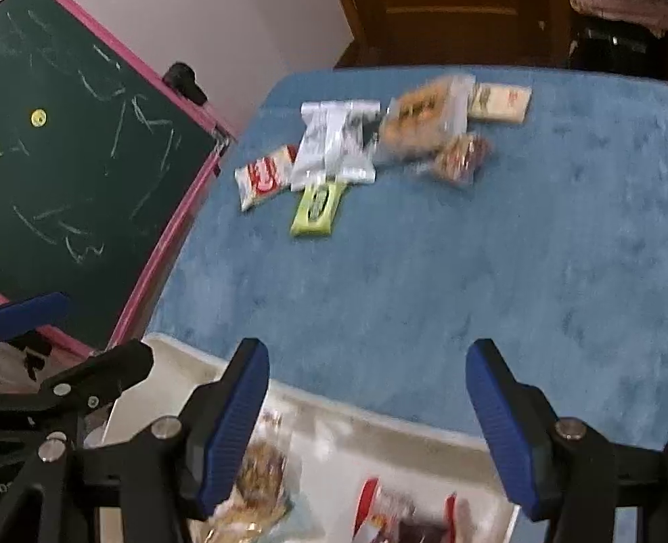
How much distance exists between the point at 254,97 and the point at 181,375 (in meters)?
1.103

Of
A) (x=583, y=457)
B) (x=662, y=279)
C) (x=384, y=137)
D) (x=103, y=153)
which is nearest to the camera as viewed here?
(x=583, y=457)

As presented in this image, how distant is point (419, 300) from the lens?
0.352 metres

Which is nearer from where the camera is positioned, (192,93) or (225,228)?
(225,228)

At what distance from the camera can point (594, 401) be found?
258 mm

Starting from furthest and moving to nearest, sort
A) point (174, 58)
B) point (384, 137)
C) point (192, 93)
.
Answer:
point (174, 58) > point (192, 93) > point (384, 137)

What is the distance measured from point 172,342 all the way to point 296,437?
13.1 cm

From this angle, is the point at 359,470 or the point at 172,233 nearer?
the point at 359,470

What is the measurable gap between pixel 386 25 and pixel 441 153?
144.7 centimetres

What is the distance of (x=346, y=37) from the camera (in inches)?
61.75

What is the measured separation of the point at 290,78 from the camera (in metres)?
0.580

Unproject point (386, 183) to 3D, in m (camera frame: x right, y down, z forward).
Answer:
(0.054, -0.091, 0.421)

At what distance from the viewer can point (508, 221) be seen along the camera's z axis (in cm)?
35.1

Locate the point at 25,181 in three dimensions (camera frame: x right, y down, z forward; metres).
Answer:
(-0.527, -0.138, 0.545)

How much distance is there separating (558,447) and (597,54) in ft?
3.774

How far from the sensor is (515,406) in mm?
84

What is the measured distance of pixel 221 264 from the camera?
1.492ft

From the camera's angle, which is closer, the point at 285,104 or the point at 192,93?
the point at 285,104

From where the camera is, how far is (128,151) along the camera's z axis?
664 mm

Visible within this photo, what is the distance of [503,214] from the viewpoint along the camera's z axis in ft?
1.168

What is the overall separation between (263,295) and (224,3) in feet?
3.398

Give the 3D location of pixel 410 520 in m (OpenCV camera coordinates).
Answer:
(0.051, 0.182, 0.257)

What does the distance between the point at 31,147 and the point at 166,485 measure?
72.3cm
